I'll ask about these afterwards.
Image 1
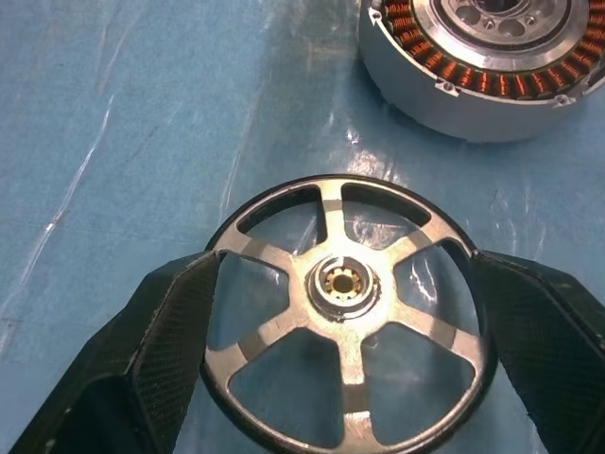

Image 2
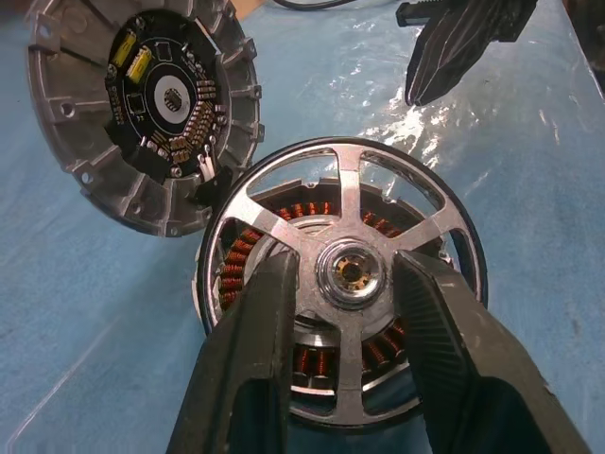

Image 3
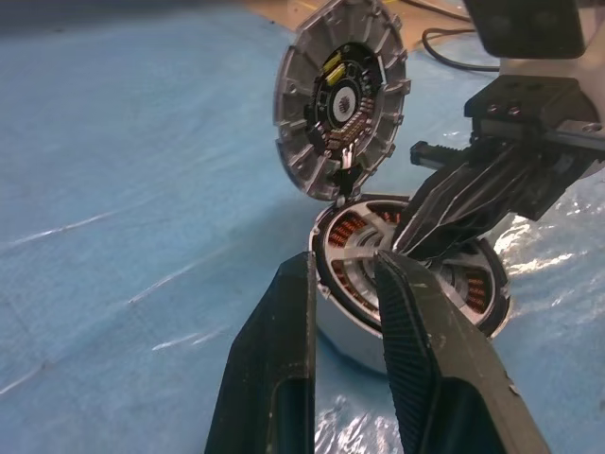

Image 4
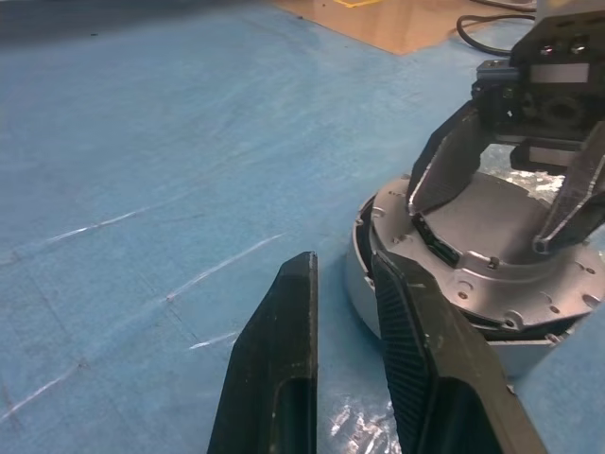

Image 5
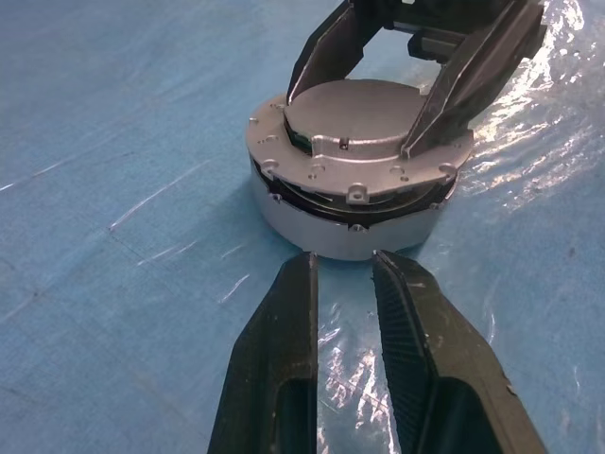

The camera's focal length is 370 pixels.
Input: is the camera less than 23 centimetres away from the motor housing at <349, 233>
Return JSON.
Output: {"answer": true}
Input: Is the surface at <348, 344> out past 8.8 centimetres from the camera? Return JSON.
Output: {"answer": true}
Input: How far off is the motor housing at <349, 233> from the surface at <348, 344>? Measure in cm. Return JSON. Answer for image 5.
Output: {"answer_cm": 4.4}
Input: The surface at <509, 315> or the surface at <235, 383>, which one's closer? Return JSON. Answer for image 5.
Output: {"answer": "surface at <235, 383>"}
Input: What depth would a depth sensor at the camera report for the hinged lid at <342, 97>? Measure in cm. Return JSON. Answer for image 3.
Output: {"answer_cm": 17.6}
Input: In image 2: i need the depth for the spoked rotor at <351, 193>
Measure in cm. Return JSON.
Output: {"answer_cm": 10.6}
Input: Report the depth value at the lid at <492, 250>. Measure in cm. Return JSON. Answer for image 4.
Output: {"answer_cm": 13.8}
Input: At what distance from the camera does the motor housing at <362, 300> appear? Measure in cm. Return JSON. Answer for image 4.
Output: {"answer_cm": 15.4}
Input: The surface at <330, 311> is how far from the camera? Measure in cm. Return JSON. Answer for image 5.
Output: {"answer_cm": 15.4}
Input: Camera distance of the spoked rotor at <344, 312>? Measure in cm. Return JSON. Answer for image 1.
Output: {"answer_cm": 10.4}
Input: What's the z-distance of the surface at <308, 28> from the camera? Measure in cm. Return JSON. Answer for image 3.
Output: {"answer_cm": 13.9}
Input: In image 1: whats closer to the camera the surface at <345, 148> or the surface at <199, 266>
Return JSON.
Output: {"answer": "surface at <199, 266>"}
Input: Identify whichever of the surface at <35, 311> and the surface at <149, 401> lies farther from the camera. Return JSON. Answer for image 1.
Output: {"answer": "surface at <35, 311>"}
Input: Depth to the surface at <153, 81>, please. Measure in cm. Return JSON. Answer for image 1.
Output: {"answer_cm": 15.0}
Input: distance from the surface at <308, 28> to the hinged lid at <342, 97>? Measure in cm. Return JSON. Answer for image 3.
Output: {"answer_cm": 4.3}
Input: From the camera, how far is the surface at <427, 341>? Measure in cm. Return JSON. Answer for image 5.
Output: {"answer_cm": 6.5}
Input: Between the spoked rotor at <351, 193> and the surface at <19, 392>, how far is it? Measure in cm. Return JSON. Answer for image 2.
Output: {"answer_cm": 14.1}
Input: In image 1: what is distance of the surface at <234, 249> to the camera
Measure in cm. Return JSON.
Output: {"answer_cm": 11.5}
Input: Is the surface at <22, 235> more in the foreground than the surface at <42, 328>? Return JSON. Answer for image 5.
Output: {"answer": false}
